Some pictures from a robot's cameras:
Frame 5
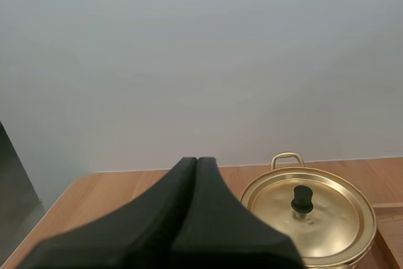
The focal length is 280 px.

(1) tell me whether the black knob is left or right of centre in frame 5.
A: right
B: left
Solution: A: right
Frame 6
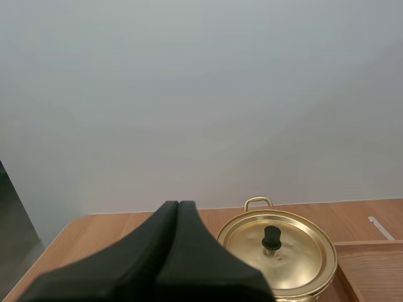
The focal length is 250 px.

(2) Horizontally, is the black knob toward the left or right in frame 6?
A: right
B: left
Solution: A: right
